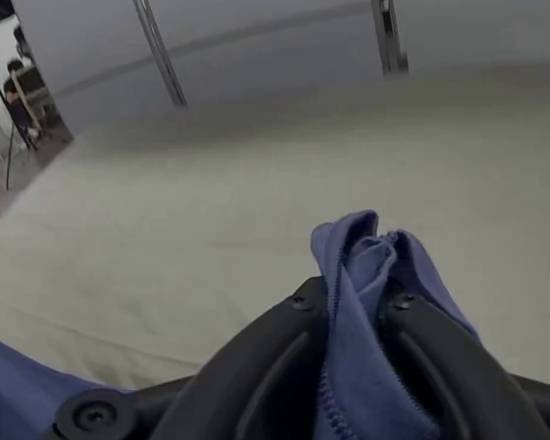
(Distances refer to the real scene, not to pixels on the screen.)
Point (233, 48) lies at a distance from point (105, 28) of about 70 cm.
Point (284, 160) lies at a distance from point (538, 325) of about 54 cm.
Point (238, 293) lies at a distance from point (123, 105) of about 156 cm.
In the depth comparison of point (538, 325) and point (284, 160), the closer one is point (538, 325).
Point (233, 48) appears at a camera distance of 129 cm.
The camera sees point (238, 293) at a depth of 50 cm.
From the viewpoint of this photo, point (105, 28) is 136 cm away.
